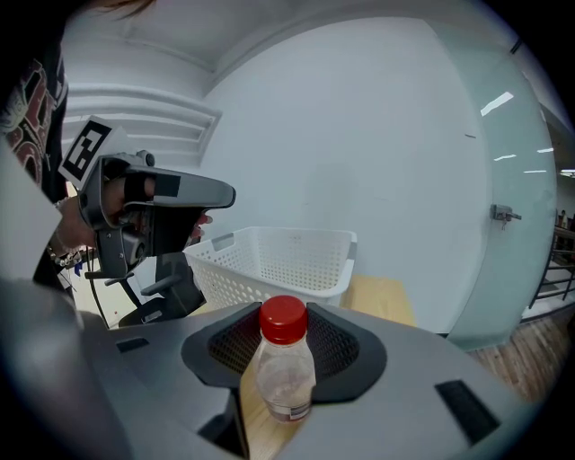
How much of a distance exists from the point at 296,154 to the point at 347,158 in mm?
321

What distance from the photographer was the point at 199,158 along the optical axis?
1336 mm

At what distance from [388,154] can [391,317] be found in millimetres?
759

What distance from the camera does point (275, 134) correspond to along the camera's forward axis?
84.2cm

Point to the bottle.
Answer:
(286, 373)

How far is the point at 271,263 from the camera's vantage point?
0.485m

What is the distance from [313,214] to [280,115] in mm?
745

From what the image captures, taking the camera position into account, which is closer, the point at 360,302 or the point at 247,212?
the point at 360,302

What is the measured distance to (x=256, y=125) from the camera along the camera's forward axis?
35.01 inches

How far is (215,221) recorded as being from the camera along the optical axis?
4.707 ft

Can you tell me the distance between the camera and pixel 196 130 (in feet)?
3.872

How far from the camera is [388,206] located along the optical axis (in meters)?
0.635

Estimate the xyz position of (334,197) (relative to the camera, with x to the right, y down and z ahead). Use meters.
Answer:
(0.289, -0.214, 0.772)

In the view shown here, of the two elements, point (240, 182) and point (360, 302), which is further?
point (240, 182)

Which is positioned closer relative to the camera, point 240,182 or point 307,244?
point 307,244

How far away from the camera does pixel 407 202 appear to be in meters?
0.578

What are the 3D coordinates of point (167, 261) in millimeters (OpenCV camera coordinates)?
(-997, 243, 914)

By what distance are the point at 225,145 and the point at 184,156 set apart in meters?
0.583
